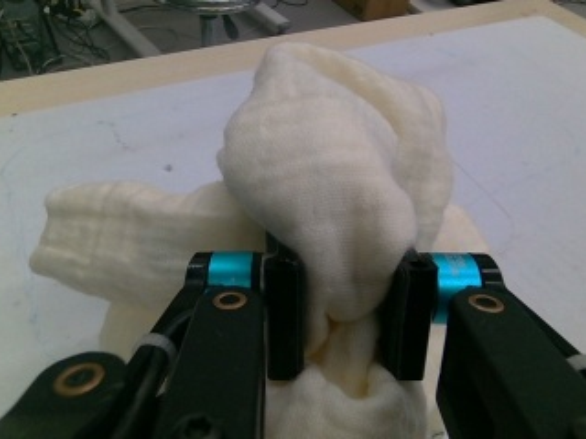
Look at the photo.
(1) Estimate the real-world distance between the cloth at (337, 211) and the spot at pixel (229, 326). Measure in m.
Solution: 0.034 m
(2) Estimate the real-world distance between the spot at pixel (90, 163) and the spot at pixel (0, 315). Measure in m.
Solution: 0.108 m
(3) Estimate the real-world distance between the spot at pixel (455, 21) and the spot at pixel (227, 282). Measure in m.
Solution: 0.503 m
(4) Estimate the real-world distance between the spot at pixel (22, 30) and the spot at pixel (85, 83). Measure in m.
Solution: 1.255 m
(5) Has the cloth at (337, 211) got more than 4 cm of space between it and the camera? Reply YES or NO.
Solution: YES
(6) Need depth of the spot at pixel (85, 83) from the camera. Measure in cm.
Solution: 31.6 cm
